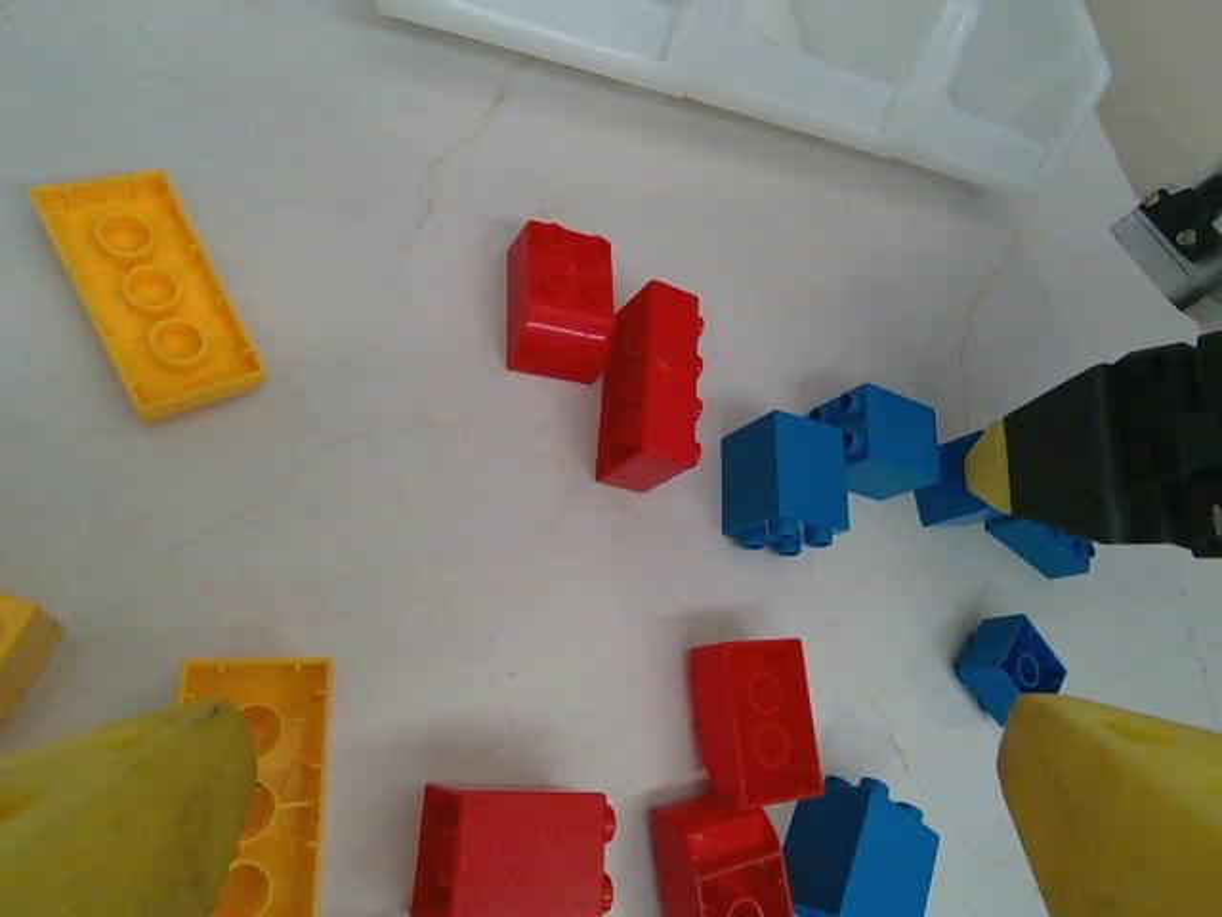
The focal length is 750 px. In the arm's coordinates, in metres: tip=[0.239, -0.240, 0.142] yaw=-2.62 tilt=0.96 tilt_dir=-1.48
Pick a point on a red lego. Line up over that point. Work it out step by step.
Red lego: pixel (562, 287)
Spot straight below the gripper: (381, 753)
Error right in the image ≈ 0.038 m
Error up in the image ≈ 0.141 m
Image right, in the arm's axes = (cos(yaw), sin(yaw)) = (cos(-2.62), sin(-2.62)) = (-0.867, -0.498)
Image up, in the arm's axes = (-sin(yaw), cos(yaw)) = (0.498, -0.867)
Move = error right × image right + error up × image up = 0.038 × (-0.867, -0.498) + 0.141 × (0.498, -0.867) = (0.037, -0.141) m
New position = tip + move = (0.239, -0.240) + (0.037, -0.141) = (0.276, -0.381) m
Length of the move = √(0.037² + (-0.141)²) = 0.146 m
Lined up already (within 0.02 m)? 0.146 ≥ 0.02, so no
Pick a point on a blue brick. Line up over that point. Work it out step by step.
Blue brick: pixel (783, 463)
Spot straight below the gripper: (381, 753)
Error right in the image ≈ 0.116 m
Error up in the image ≈ 0.090 m
Image right, in the arm's axes = (cos(yaw), sin(yaw)) = (cos(-2.62), sin(-2.62)) = (-0.867, -0.498)
Image up, in the arm's axes = (-sin(yaw), cos(yaw)) = (0.498, -0.867)
Move = error right × image right + error up × image up = 0.116 × (-0.867, -0.498) + 0.090 × (0.498, -0.867) = (-0.056, -0.136) m
New position = tip + move = (0.239, -0.240) + (-0.056, -0.136) = (0.183, -0.376) m
Length of the move = √((-0.056)² + (-0.136)²) = 0.147 m
Lined up already (within 0.02 m)? 0.147 ≥ 0.02, so no
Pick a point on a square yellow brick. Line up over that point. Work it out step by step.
Square yellow brick: pixel (31, 631)
Spot straight below the gripper: (381, 753)
Error right in the image ≈ -0.076 m
Error up in the image ≈ 0.022 m
Image right, in the arm's axes = (cos(yaw), sin(yaw)) = (cos(-2.62), sin(-2.62)) = (-0.867, -0.498)
Image up, in the arm's axes = (-sin(yaw), cos(yaw)) = (0.498, -0.867)
Move = error right × image right + error up × image up = -0.076 × (-0.867, -0.498) + 0.022 × (0.498, -0.867) = (0.077, 0.019) m
New position = tip + move = (0.239, -0.240) + (0.077, 0.019) = (0.316, -0.221) m
Length of the move = √(0.077² + 0.019²) = 0.079 m
Lined up already (within 0.02 m)? 0.079 ≥ 0.02, so no
